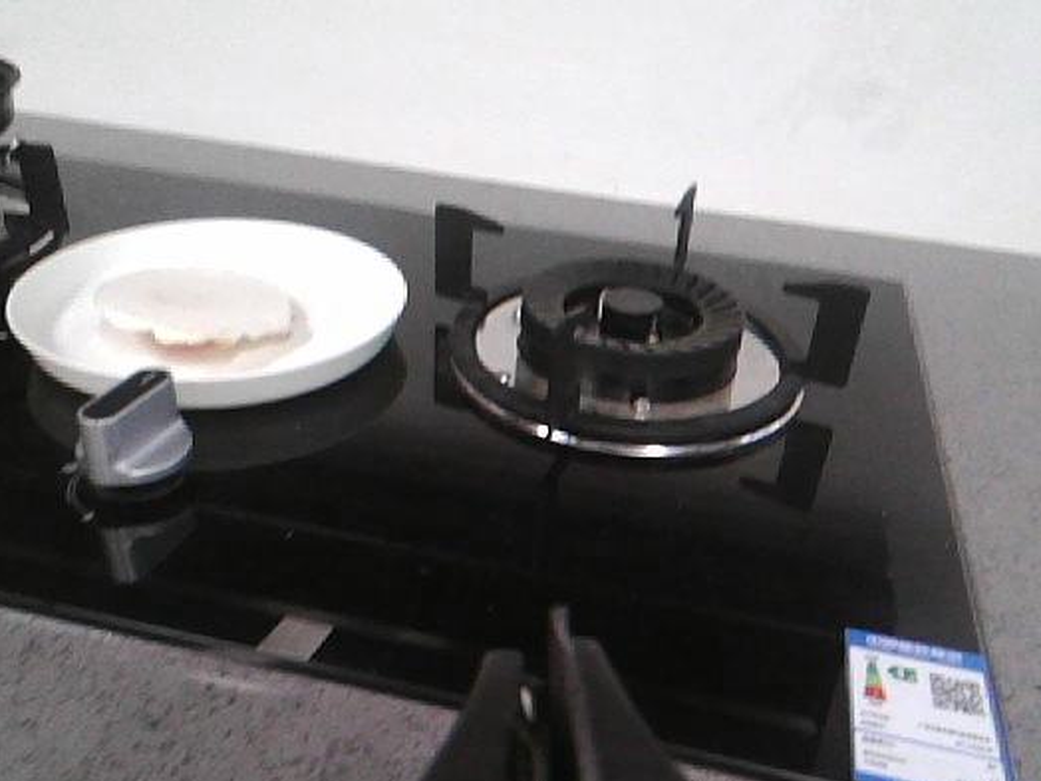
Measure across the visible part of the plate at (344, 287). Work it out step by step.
Real span: about 17.7 cm
Opposite edges: (6, 313), (398, 313)
Apparent span = 398 - 6 = 392 px
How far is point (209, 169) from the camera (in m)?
0.717
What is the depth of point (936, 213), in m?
0.697
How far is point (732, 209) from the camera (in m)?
0.726
